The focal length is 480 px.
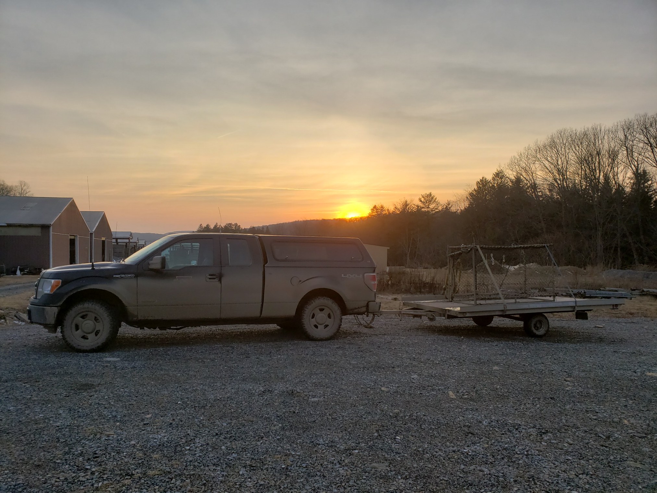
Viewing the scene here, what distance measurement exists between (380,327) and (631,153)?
40220 millimetres

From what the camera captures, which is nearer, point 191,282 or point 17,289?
point 191,282

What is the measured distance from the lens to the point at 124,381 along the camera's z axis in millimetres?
6141

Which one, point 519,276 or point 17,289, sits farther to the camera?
point 17,289

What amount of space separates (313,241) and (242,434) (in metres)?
5.56

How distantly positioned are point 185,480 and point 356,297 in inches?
250

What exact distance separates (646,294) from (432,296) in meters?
14.8

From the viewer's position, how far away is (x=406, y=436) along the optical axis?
443cm

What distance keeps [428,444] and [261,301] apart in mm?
5221

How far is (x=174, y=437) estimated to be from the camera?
429 cm

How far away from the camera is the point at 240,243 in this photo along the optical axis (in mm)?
9062

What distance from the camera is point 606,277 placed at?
31219 millimetres

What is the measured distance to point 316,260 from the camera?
9.49 m

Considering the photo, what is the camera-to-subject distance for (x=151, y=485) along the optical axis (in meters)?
3.39

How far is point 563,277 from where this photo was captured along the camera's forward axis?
34.2 feet

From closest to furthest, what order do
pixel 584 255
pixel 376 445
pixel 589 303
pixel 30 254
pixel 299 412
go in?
pixel 376 445 < pixel 299 412 < pixel 589 303 < pixel 30 254 < pixel 584 255

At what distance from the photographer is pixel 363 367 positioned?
23.3ft

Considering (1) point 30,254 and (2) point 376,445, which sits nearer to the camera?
(2) point 376,445

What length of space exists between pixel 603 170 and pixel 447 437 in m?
46.1

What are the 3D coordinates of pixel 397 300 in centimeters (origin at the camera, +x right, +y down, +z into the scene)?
(260, 202, 1816)

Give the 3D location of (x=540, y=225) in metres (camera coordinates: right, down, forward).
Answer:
(20.15, -1.97, 45.81)

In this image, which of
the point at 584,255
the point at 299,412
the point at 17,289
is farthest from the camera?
the point at 584,255

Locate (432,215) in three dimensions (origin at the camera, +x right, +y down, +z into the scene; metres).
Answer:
(14.68, -4.35, 68.00)
